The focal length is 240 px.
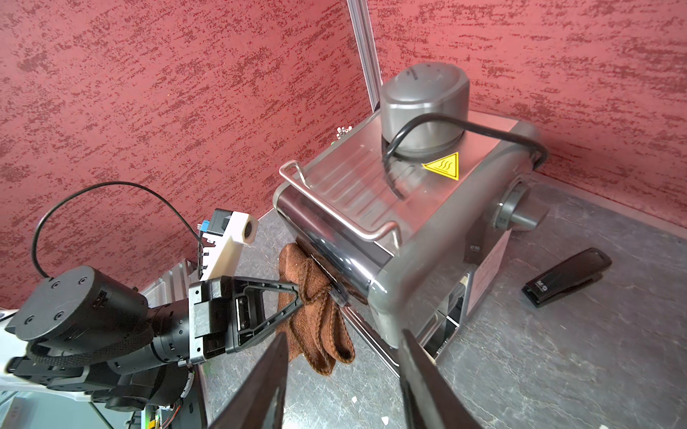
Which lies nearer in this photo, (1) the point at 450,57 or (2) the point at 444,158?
(2) the point at 444,158

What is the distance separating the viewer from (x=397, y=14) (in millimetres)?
543

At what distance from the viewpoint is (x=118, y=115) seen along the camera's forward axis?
0.465m

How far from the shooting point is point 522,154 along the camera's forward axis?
0.190 m

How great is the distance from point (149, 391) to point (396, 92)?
501 millimetres

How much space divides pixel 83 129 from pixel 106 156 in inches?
2.12

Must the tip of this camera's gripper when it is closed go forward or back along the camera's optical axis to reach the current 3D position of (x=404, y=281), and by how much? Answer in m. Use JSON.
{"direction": "forward", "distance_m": 0.061}

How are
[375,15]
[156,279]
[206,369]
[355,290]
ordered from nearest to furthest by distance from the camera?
[355,290] → [206,369] → [375,15] → [156,279]

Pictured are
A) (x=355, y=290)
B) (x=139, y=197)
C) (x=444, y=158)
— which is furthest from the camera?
(x=139, y=197)

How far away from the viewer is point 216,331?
21.9 cm

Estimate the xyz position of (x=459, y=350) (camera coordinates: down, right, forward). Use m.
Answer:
(0.191, 0.175, 0.349)

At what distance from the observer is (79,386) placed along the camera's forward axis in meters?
0.229

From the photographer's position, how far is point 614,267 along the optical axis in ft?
1.141

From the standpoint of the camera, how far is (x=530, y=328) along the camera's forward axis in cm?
33.8

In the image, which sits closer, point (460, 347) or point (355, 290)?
point (355, 290)

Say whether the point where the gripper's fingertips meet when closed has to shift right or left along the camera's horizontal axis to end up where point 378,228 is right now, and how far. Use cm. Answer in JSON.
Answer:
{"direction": "right", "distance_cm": 2.7}

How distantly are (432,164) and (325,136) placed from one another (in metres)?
0.590

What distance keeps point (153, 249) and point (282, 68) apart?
0.541 meters

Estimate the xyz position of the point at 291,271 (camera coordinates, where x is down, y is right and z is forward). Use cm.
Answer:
(6.0, -5.0, 25.6)

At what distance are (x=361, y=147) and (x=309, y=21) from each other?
1.657 ft

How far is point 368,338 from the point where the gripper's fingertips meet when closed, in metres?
0.329

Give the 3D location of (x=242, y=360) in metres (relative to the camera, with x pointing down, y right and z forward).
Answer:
(0.261, -0.179, 0.448)

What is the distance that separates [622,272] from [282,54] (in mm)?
726

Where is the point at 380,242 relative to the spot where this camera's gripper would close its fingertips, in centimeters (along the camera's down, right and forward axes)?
(-3.0, 2.9, 7.6)

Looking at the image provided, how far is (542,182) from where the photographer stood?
1.514 feet

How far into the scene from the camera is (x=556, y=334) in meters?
0.325

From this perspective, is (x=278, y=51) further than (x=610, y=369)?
Yes
